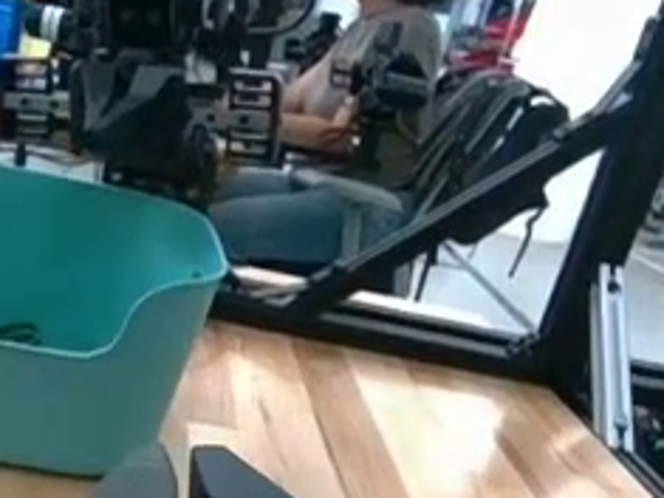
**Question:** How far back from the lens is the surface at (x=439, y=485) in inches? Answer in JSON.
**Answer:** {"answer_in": 22.8}

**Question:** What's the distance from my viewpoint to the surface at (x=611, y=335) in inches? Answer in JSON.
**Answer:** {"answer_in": 30.7}

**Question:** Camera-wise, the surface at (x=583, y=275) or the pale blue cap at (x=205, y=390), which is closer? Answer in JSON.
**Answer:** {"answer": null}

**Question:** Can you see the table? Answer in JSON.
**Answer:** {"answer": true}

